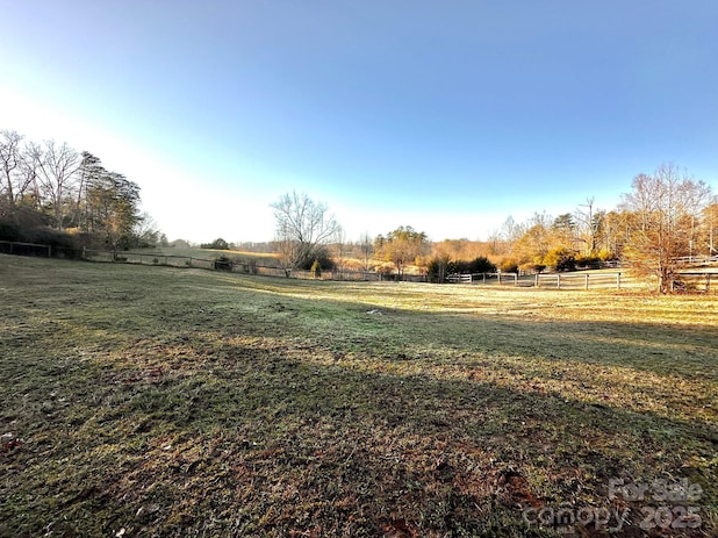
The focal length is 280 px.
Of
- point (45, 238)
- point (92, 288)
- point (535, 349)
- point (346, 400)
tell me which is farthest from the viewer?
point (45, 238)

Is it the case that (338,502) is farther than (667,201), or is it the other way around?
(667,201)

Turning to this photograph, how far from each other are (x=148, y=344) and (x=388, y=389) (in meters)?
3.38

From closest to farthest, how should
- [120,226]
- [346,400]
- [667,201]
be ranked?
1. [346,400]
2. [667,201]
3. [120,226]

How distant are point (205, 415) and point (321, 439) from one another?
1.06 m

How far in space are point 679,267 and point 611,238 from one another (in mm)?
31738

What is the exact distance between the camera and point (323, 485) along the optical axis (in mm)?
1697

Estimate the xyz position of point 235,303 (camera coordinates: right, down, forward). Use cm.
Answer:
(-326, 93, 743)

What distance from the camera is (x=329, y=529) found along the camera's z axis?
55.6 inches

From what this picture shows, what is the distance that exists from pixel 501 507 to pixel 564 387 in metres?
2.11

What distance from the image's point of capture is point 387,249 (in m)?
44.4

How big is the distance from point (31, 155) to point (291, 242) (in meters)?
22.4

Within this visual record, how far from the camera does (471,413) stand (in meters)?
2.55

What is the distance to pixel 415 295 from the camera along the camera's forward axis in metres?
13.9

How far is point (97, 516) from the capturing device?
1.45 meters

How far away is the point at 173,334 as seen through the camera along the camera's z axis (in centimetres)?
444

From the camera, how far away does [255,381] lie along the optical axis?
3.05 meters

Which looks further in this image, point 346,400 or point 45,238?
point 45,238

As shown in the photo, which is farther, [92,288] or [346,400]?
[92,288]

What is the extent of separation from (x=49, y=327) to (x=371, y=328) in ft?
17.3

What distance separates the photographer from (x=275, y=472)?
1789mm

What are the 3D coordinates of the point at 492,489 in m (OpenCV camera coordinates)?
(0.80, 1.32, 1.70)

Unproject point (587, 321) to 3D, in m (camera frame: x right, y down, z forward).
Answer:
(5.71, 1.32, 7.12)
